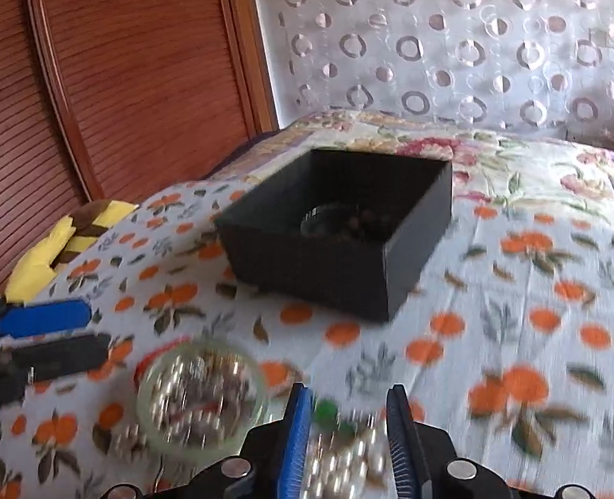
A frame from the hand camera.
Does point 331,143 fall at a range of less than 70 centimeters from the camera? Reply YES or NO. NO
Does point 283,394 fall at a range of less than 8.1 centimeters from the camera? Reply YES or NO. NO
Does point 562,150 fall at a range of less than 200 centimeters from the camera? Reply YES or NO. YES
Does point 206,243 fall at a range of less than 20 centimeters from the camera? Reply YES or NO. NO
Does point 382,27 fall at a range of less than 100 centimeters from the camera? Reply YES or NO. NO
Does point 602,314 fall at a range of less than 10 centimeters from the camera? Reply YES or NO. NO
